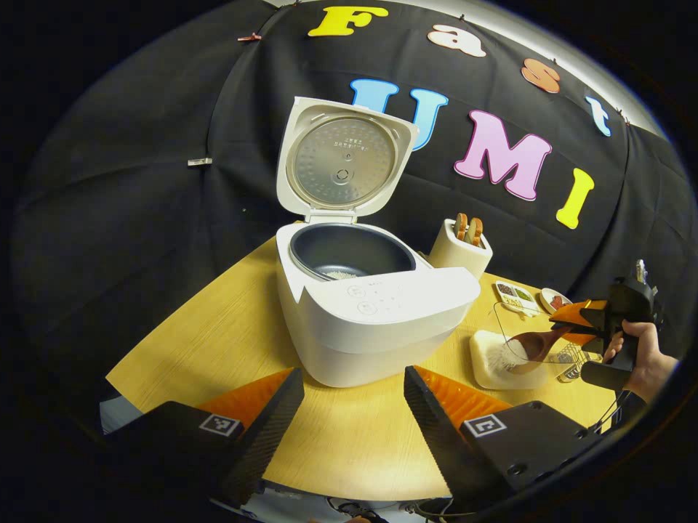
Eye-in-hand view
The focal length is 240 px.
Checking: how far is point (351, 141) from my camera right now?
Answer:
36.2 centimetres.
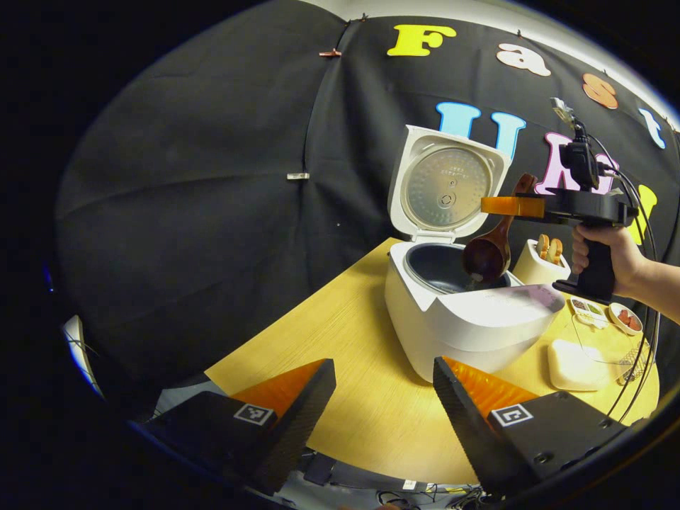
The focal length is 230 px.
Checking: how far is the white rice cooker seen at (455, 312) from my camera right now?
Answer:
21.2 centimetres.
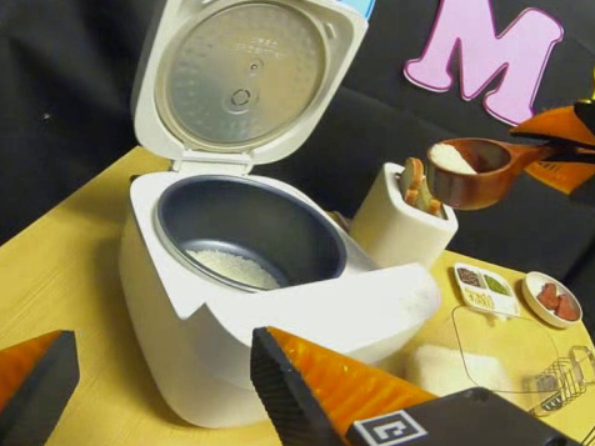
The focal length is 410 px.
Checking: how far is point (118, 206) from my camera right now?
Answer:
59.8 centimetres.
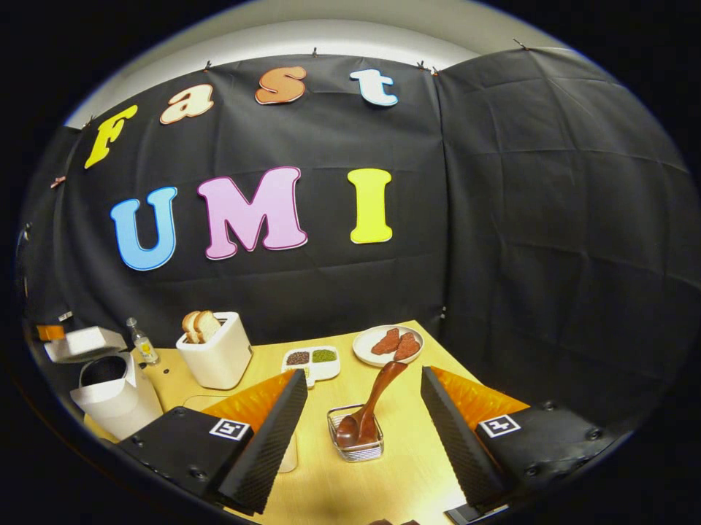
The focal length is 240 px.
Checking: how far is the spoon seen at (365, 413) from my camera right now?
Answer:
27.3 centimetres.
